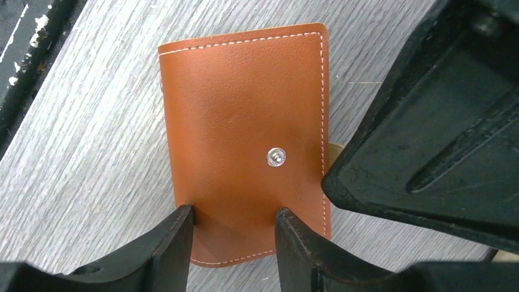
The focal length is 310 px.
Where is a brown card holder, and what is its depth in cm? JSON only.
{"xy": [245, 79], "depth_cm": 12.4}
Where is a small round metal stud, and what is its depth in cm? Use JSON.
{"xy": [277, 155], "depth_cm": 13.5}
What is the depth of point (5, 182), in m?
0.157
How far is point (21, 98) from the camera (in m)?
0.148
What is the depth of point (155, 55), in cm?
14.8
